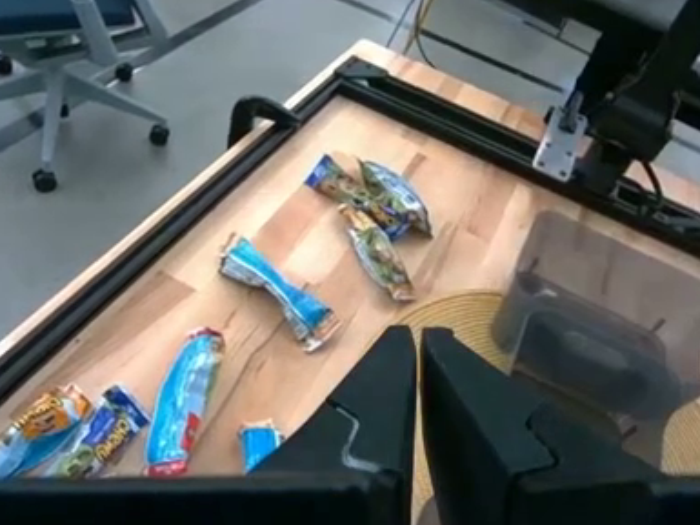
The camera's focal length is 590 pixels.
### Find the real distance, not the image one, between the spot at pixel column 2, row 475 and the spot at pixel column 128, row 198.
146.0 centimetres

### Find the real distance, not the image one, between the spot at pixel column 690, row 26 and the spot at pixel column 573, row 115.
27.1 centimetres

### Find the real distance, not the image one, between the spot at pixel column 588, row 142 and the spot at pixel column 555, row 71.
247.1 centimetres

### what depth is the spot at pixel column 555, row 71 at
302.4 centimetres

